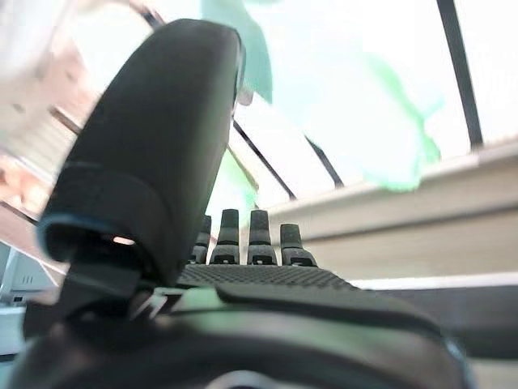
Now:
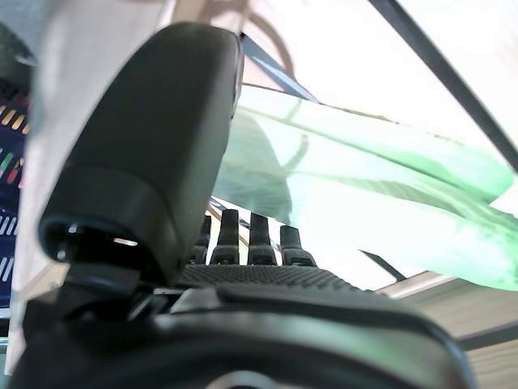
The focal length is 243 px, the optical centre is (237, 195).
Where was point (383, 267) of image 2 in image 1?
[330, 168]
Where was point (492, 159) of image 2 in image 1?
[451, 72]
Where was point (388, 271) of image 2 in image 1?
[333, 173]
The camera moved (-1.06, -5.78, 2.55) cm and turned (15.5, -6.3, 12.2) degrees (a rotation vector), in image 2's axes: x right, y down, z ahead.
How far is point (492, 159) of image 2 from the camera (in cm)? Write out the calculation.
In image 1: (451, 72)
Lens distortion: small
Without the rotation = (451, 72) rotated by (-15.5, 6.3, -12.2) degrees = (448, 96)
Shift in y = 96 - 159 = -63 px
Pixels from centre = 96 - 195 = -99 px
Depth = (focal length × move down - pixels from centre × move ahead) / shift = (243 × (-5.78) - (-99) × 2.55) / (-63) = (-1404.54 - (-252.45)) / (-63) = -1152.09 / (-63) = 18.3 cm
